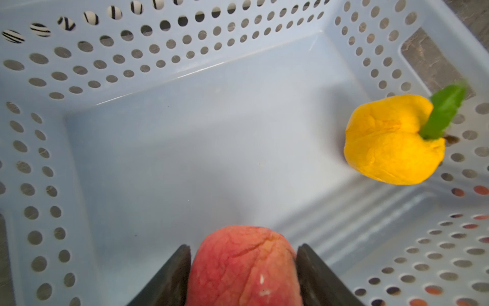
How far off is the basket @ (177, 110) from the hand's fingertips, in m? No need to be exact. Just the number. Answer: 0.14
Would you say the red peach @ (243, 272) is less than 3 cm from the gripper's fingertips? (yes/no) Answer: yes
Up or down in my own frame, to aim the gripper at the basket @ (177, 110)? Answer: up
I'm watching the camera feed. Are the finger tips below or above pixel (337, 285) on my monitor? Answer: above
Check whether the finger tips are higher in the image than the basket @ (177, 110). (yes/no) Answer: no
